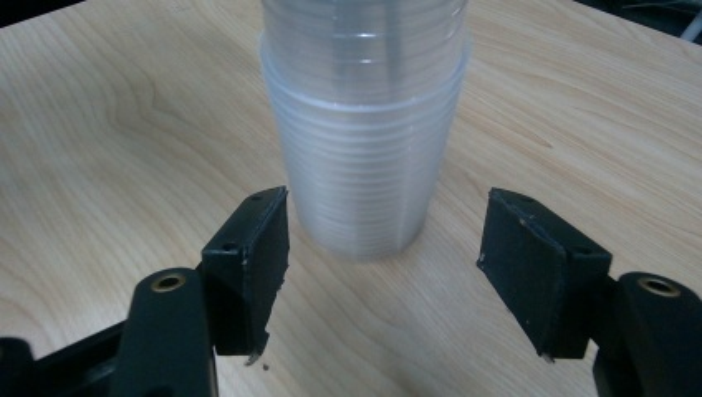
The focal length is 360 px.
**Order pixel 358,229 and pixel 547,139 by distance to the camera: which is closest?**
That's pixel 358,229.

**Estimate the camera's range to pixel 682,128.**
That's 23.6cm.

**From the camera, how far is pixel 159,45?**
Roughly 30.0cm.

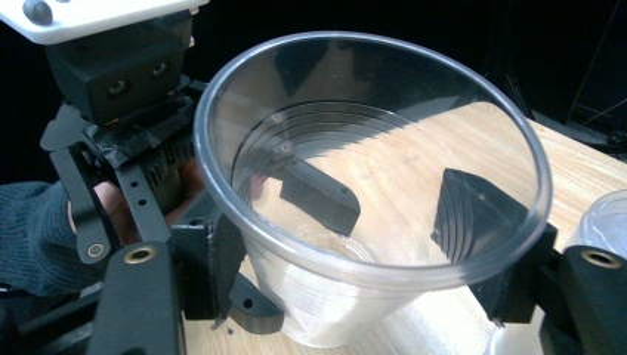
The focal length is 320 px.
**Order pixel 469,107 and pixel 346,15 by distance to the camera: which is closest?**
That's pixel 469,107.

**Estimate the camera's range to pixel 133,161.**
That's 13.8cm.

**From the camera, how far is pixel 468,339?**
Roughly 24.9cm.

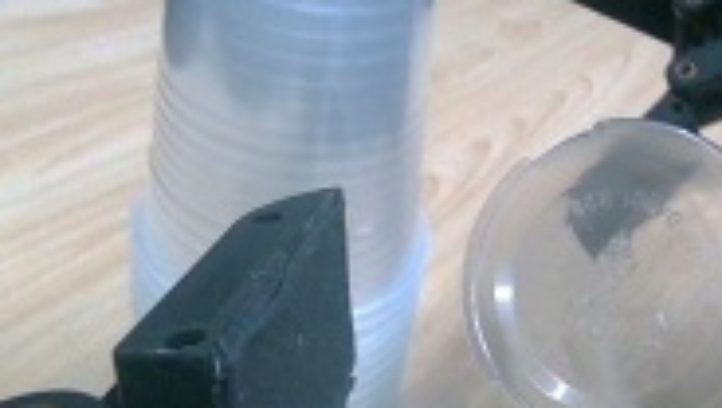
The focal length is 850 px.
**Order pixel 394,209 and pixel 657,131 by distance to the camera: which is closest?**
That's pixel 657,131.

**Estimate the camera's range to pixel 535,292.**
That's 12.9cm.

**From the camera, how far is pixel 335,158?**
Roughly 17.8cm.

